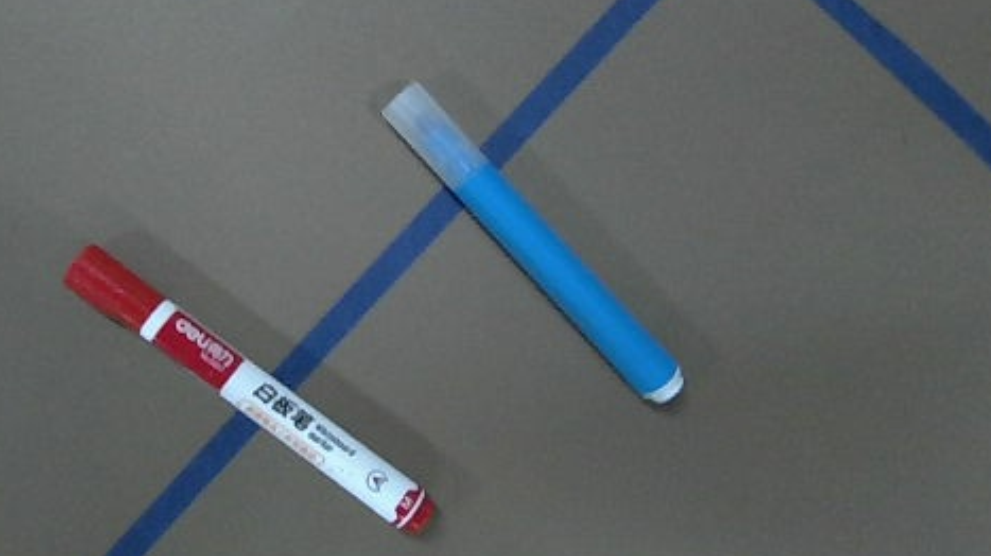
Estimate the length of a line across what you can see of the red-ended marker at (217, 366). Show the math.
Physical size ~ 14.3 cm
Edges: (74, 260), (427, 522)
Size in pixels = sqrt((427 - 74)**2 + (522 - 260)**2) = 440 px
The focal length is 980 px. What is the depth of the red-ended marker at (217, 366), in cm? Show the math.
Depth = focal length * physical size / size in pixels = 980 * 14.3 / 440 = 31.9 cm
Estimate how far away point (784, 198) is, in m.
0.318
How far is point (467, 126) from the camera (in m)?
0.314
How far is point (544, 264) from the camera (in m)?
0.312
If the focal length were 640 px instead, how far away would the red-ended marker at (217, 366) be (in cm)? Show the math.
Depth = focal length * physical size / size in pixels = 640 * 14.3 / 440 = 20.8 cm
